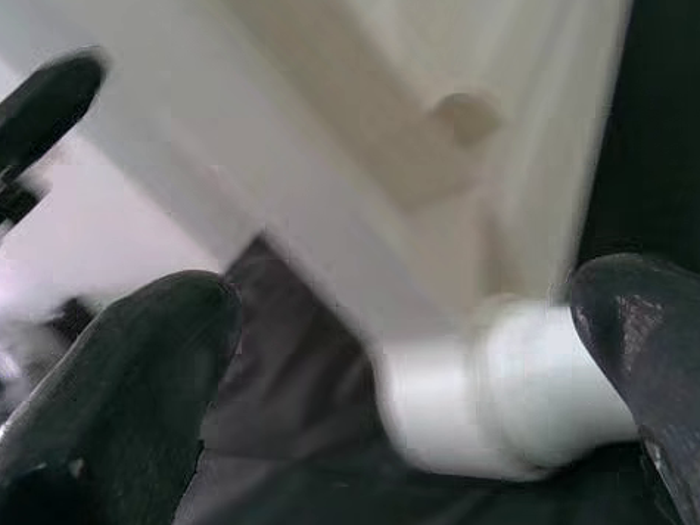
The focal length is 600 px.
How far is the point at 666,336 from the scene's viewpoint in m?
0.076

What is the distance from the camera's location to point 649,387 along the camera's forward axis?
0.079 metres

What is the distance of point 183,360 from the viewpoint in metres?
0.080

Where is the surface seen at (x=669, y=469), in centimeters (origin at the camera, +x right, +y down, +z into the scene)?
(3.9, 2.5, 7.4)

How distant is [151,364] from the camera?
0.073 metres

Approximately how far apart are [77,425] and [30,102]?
0.326 m

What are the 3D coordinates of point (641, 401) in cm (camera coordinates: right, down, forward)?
(3.9, 1.8, 8.0)

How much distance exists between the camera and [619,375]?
0.284ft

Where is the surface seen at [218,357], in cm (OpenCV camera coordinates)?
(-2.0, 1.4, 9.1)

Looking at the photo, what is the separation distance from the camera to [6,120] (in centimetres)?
32.6

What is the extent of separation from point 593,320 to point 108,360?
6.9 centimetres

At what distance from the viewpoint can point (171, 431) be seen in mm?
76

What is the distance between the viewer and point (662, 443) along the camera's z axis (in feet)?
0.247

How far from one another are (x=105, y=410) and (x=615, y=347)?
0.225 feet

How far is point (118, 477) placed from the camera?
0.066m
